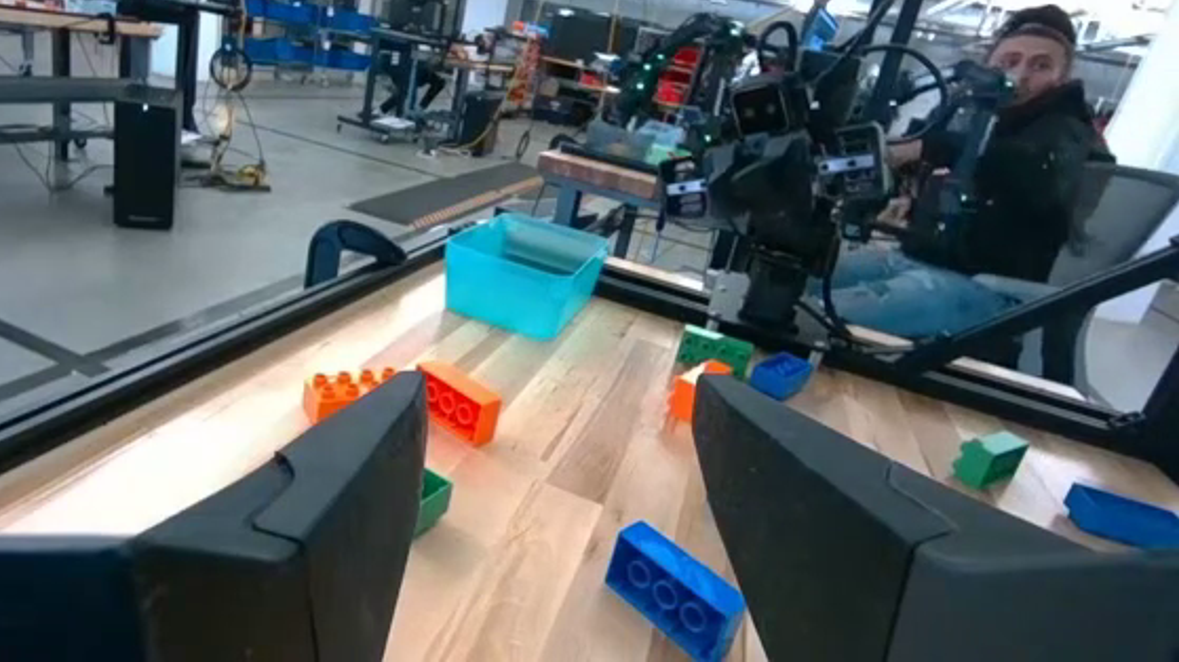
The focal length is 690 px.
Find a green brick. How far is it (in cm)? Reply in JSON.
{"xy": [705, 344], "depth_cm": 65.0}
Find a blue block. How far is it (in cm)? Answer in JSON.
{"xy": [663, 580], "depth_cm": 32.4}
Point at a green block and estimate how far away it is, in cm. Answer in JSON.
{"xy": [986, 462], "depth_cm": 51.7}
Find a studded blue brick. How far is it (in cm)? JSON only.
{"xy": [781, 376], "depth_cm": 61.0}
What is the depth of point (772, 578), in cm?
8.3
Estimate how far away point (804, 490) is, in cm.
7.6
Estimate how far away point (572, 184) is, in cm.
188.5
